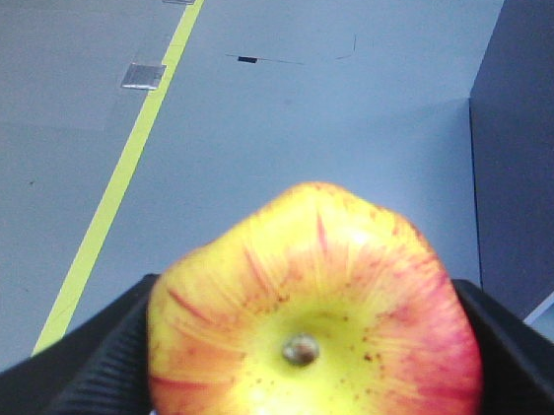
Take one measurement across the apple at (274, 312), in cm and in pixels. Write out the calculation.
Actual size ~ 6.2 cm
Opposite edges: (148, 312), (463, 312)
Size in pixels = 463 - 148 = 315 px
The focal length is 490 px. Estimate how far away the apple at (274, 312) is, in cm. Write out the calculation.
Depth = focal length * actual size / size in pixels = 490 * 6.2 / 315 = 9.6 cm
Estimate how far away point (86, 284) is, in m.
1.188
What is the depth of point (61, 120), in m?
1.481
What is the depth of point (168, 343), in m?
0.090
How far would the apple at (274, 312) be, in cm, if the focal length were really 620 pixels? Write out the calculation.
Depth = focal length * actual size / size in pixels = 620 * 6.2 / 315 = 12.2 cm
